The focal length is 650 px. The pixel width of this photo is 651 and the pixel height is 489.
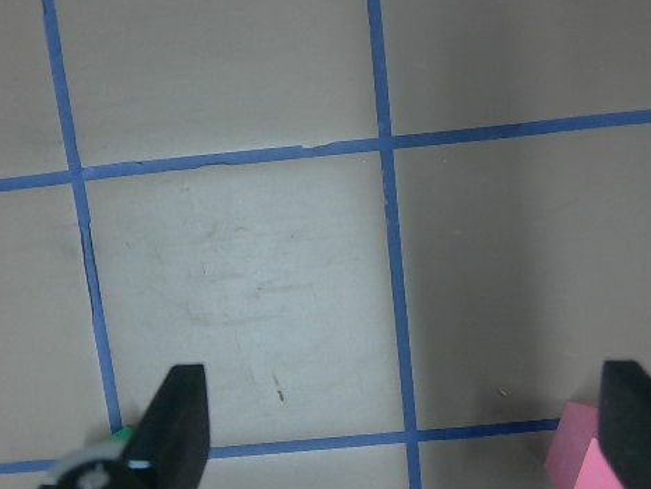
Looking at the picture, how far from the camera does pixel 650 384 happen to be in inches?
5.02

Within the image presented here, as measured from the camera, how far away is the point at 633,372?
13.2 centimetres

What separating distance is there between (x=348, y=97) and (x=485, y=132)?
106mm

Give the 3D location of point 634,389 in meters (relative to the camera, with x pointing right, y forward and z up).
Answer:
(0.061, 0.127, -0.029)

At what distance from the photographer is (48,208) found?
506mm

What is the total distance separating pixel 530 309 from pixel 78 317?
35.1cm

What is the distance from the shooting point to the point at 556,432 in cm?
50.8

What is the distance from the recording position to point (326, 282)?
502 millimetres

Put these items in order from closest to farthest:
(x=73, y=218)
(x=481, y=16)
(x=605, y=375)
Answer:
(x=605, y=375) → (x=481, y=16) → (x=73, y=218)

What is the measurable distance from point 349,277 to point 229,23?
0.211 m

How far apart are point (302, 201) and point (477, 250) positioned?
13.9 centimetres

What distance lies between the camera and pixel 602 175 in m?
0.479

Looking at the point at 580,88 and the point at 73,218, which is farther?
the point at 73,218

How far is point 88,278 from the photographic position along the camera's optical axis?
0.512 metres

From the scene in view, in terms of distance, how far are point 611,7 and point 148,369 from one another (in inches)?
17.56

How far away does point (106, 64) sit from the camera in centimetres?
48.7

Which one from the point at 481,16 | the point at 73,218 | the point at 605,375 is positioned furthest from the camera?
the point at 73,218

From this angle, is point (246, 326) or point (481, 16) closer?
point (481, 16)

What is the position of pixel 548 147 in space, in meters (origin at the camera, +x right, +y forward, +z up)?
(0.167, 0.478, 0.073)

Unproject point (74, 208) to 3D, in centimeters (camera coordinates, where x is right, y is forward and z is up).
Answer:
(-19.3, 50.5, 2.8)

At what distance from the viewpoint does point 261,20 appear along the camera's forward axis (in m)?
0.476

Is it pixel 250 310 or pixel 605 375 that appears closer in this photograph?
pixel 605 375

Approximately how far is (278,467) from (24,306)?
0.237 m
